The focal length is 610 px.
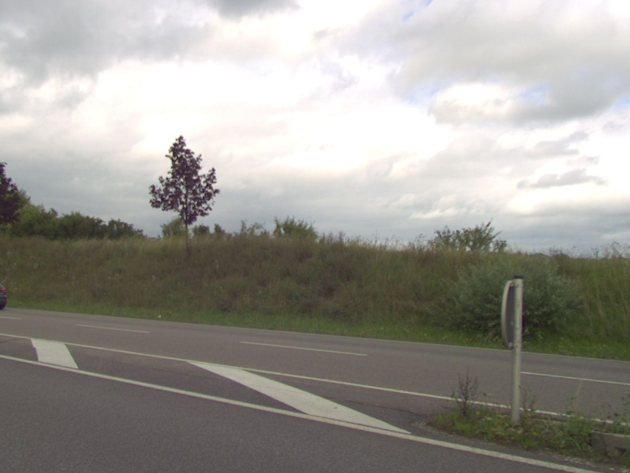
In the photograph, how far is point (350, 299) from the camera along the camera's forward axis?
21109mm

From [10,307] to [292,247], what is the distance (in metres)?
12.0

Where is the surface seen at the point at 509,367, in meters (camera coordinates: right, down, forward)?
(3.28, 2.19, 11.00)

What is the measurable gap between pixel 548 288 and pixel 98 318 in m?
14.7

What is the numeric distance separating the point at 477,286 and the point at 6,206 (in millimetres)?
34458

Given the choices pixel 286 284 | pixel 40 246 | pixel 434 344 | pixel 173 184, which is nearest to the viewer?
pixel 434 344

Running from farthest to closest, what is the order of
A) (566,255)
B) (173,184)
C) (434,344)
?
(173,184) > (566,255) > (434,344)

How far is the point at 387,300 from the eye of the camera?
805 inches

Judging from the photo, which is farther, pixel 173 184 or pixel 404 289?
pixel 173 184

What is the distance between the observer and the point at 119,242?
3995 centimetres

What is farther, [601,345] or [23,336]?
[601,345]

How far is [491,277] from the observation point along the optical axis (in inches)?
697

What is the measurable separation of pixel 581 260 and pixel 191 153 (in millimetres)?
17223

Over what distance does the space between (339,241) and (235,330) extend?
8785mm

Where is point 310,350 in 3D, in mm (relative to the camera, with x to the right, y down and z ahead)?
(-114, 2243, 12359)

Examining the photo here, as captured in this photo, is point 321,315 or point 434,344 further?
point 321,315

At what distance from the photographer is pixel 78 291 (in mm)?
29341

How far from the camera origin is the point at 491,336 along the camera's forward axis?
17.4 metres

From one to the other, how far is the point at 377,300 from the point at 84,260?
18.6 metres

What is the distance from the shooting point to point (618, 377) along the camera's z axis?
10258 mm

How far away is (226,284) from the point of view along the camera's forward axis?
24.0 metres

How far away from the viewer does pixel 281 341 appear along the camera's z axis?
14365 millimetres

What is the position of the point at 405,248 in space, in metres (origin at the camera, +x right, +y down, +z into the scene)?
(3.39, 0.44, 24.02)
